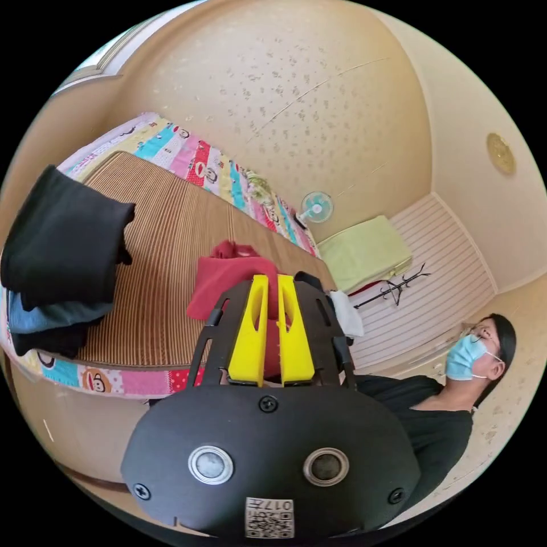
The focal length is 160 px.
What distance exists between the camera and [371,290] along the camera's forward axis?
2.393 metres

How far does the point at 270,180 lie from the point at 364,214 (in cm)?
164.6

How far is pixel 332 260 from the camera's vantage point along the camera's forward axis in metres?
2.429

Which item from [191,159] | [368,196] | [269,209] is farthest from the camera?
[368,196]

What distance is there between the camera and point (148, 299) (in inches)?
13.27

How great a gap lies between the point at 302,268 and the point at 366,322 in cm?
187.5

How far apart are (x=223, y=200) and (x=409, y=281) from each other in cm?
264.1

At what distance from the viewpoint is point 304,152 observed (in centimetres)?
123.6

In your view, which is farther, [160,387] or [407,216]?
[407,216]

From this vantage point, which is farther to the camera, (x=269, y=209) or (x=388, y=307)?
(x=388, y=307)

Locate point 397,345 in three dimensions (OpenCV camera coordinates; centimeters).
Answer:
(193.3, 104.3, 199.1)

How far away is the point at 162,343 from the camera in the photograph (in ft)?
1.044

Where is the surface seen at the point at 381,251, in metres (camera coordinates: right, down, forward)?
(1.585, -0.424, 2.086)

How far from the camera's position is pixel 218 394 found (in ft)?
0.157

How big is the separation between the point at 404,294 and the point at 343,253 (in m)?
1.230

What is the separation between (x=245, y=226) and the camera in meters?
0.869

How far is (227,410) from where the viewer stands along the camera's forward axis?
0.142 feet

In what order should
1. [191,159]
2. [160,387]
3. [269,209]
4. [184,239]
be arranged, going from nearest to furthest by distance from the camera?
[160,387], [184,239], [191,159], [269,209]

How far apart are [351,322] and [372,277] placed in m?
1.494

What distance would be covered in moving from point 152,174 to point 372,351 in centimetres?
315.3

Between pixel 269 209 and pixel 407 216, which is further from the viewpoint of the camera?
pixel 407 216

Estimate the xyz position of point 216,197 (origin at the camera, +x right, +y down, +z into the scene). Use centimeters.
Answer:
(-32.1, -44.7, 77.2)

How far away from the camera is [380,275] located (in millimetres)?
2125
